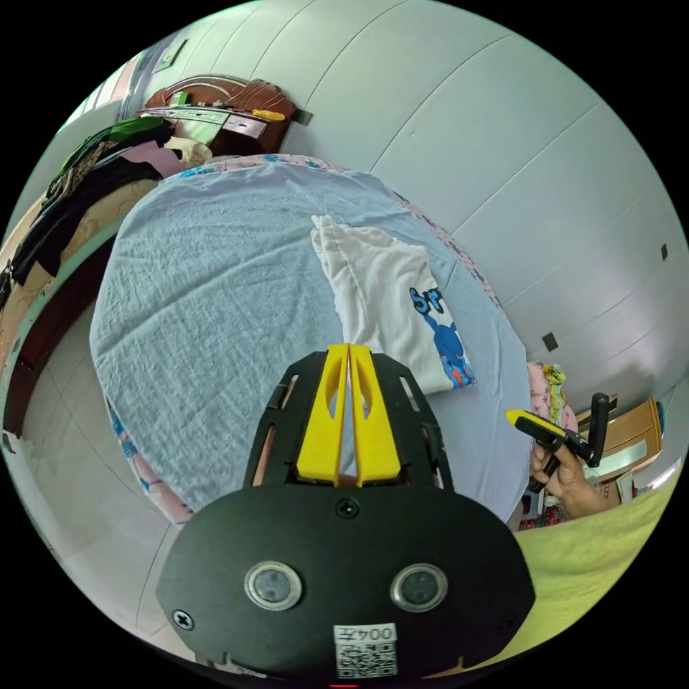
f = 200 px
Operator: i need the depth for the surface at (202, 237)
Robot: 0.231 m
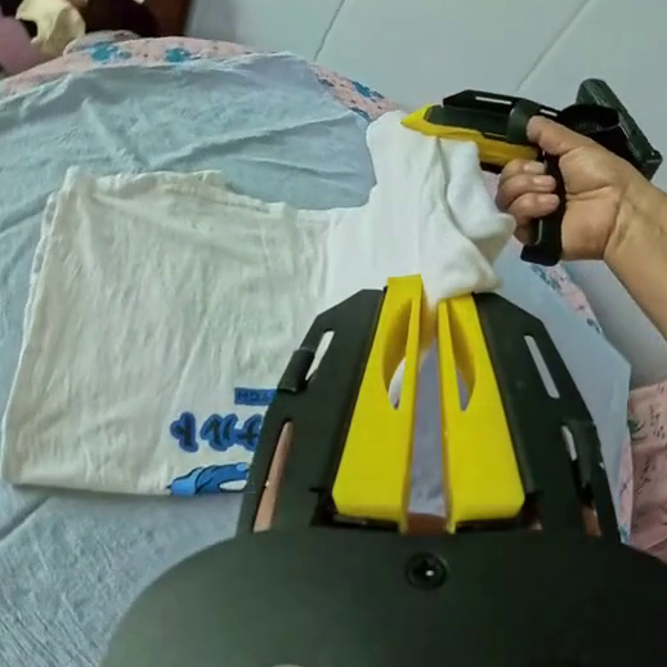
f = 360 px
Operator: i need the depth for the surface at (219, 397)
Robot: 0.351 m
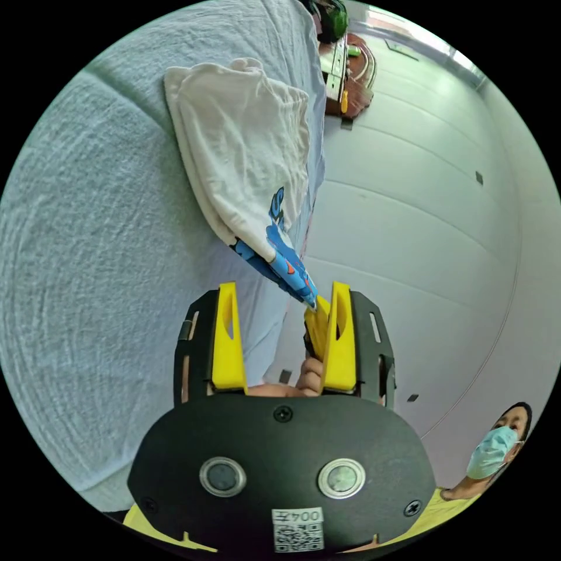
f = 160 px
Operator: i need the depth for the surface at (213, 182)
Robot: 0.102 m
